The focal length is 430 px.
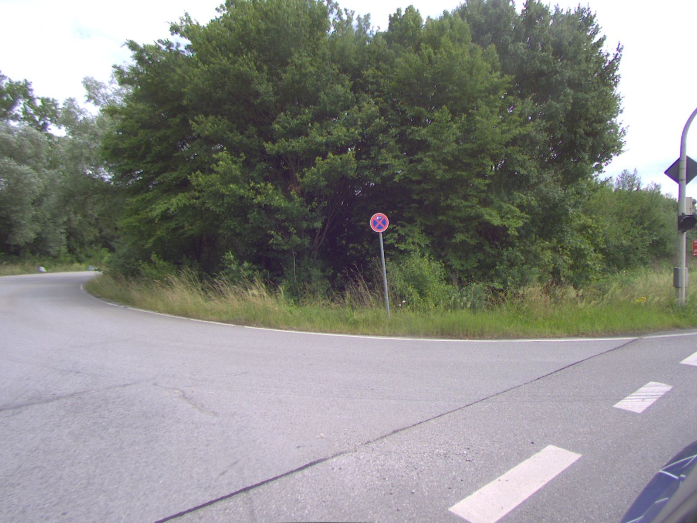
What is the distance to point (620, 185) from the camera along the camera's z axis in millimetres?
29320

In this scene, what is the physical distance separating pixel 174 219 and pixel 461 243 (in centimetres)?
1007

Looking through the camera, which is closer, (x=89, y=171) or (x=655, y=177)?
(x=89, y=171)

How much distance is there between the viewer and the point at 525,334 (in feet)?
29.1

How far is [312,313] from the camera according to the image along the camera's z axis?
9.87m

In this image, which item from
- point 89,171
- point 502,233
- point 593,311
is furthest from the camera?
point 89,171

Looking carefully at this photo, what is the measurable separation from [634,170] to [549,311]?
30.0 m

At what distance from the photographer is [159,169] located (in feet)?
55.8

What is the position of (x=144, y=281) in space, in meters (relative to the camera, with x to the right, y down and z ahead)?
(-7.13, 0.66, 14.75)

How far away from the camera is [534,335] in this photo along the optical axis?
8803mm

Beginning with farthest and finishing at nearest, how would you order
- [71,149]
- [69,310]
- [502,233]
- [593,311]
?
[71,149] → [502,233] → [69,310] → [593,311]

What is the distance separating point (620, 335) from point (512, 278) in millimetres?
4232

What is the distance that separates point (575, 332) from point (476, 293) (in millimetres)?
2595

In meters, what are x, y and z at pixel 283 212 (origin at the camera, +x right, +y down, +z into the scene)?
(-1.89, -1.37, 12.50)

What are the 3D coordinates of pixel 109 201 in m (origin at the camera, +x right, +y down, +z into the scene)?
(-15.19, -3.66, 26.71)

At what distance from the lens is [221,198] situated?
13945 millimetres

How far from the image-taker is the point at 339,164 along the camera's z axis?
39.8ft

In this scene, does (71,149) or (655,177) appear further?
(655,177)

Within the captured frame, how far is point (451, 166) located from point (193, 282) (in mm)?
9286

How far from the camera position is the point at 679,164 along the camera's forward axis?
38.0 feet

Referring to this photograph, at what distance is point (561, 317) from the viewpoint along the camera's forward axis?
9.81m

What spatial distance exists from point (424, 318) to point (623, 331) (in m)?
4.11

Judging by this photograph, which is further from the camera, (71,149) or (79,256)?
(79,256)
